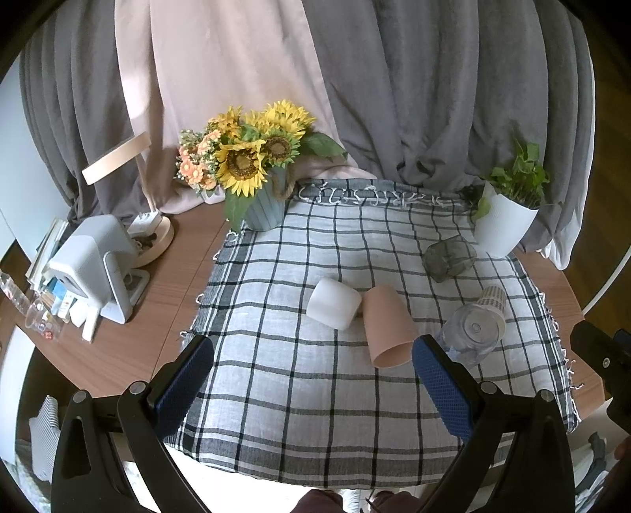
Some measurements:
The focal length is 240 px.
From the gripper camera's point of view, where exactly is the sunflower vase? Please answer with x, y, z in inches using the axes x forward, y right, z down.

(18.6, -4.1, -5.0)

